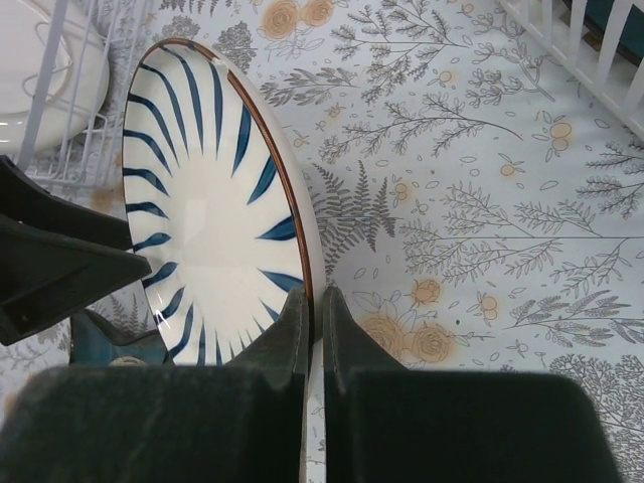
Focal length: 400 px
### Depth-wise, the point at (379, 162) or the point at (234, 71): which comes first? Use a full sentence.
Of the point at (379, 162) and the point at (234, 71), the one in front from the camera's view is the point at (234, 71).

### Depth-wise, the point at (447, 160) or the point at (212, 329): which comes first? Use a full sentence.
Of the point at (447, 160) and the point at (212, 329), the one in front from the camera's view is the point at (212, 329).

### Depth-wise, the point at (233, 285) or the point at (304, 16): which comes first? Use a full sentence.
Of the point at (233, 285) and the point at (304, 16), the one in front from the camera's view is the point at (233, 285).

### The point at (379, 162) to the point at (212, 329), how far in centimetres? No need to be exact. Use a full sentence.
The direct distance between the point at (379, 162) and the point at (212, 329) works out to 19 cm.

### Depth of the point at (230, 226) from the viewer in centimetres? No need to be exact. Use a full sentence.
The point at (230, 226) has a depth from the camera of 19 cm.

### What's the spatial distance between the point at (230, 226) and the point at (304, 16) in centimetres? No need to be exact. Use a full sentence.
Going straight from the point at (230, 226) to the point at (304, 16) covers 27 cm.

